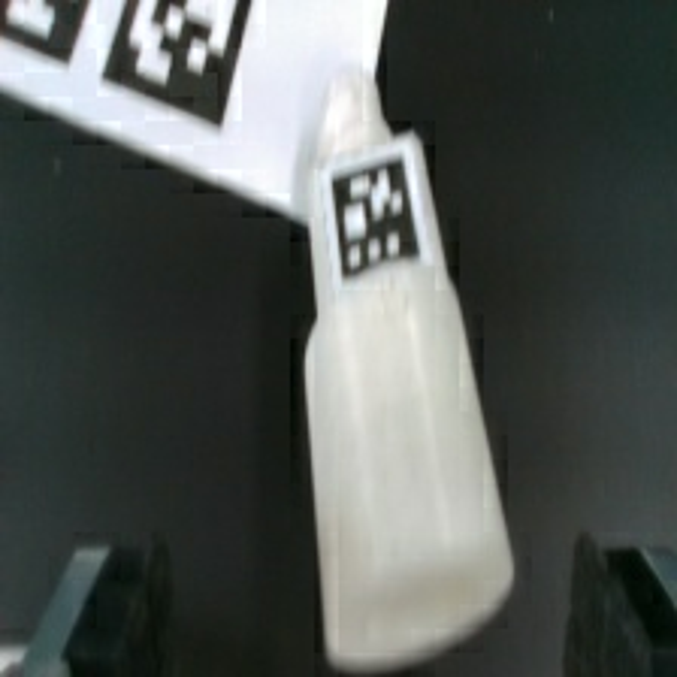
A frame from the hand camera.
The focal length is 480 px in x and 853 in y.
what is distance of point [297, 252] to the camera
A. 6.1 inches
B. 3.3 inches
A
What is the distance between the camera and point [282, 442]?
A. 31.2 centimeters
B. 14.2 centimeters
B
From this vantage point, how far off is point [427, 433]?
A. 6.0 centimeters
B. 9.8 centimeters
B
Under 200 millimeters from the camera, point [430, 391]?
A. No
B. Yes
B
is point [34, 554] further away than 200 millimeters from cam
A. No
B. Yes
A
